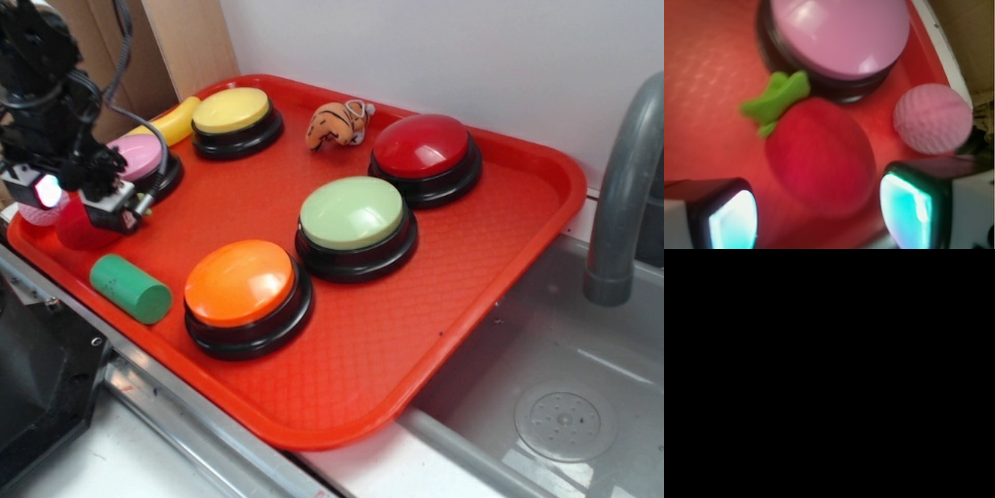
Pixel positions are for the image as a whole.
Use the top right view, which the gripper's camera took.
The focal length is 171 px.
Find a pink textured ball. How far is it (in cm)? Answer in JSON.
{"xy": [933, 119], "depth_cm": 8.3}
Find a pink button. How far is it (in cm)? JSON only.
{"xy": [840, 33], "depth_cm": 7.7}
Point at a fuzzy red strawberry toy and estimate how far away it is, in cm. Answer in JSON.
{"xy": [820, 156], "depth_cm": 6.4}
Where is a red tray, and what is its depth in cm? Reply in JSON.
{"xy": [711, 78], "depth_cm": 9.2}
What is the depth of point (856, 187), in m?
0.069
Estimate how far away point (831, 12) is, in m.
0.076
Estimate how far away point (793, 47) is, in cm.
7.5
